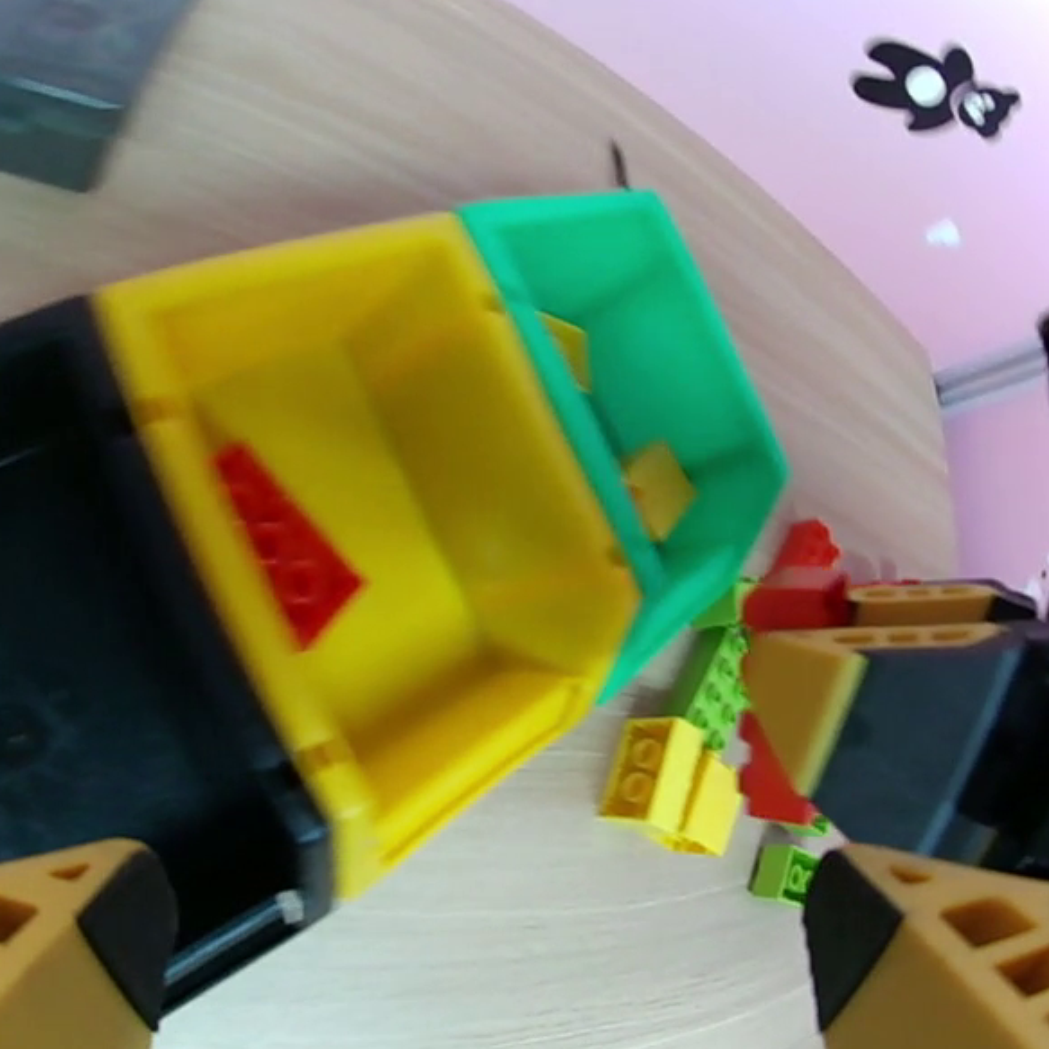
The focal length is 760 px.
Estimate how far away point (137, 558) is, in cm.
16.2
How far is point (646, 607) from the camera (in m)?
0.25
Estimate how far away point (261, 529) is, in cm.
22.8
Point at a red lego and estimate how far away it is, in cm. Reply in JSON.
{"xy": [308, 578], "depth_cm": 23.4}
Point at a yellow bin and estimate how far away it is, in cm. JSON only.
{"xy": [358, 358], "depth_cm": 28.2}
